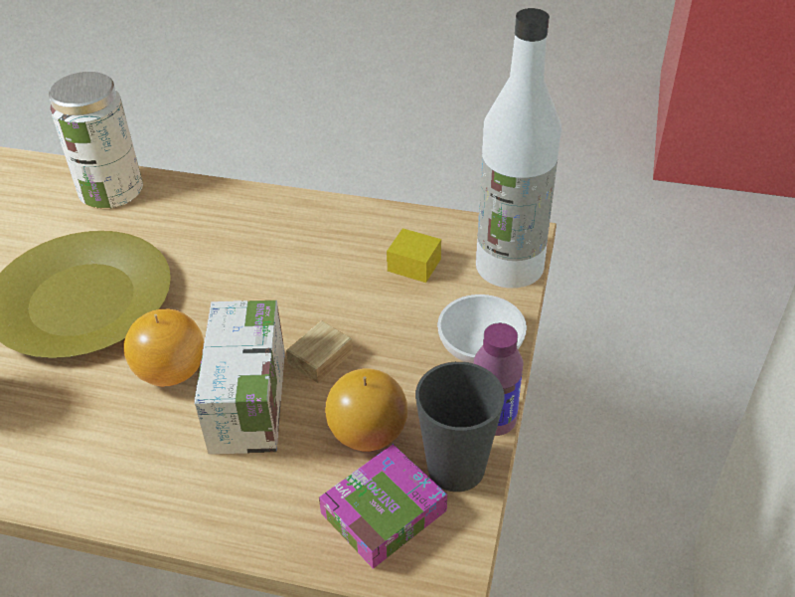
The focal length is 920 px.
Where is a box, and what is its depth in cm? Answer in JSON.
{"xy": [383, 504], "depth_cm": 78.5}
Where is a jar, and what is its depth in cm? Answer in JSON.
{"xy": [95, 139], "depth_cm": 104.7}
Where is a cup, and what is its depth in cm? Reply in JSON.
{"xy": [459, 407], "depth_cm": 82.7}
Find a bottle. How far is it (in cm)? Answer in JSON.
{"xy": [519, 164], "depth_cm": 89.5}
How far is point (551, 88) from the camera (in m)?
2.441
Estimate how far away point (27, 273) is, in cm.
102.5
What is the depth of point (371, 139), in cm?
228.7
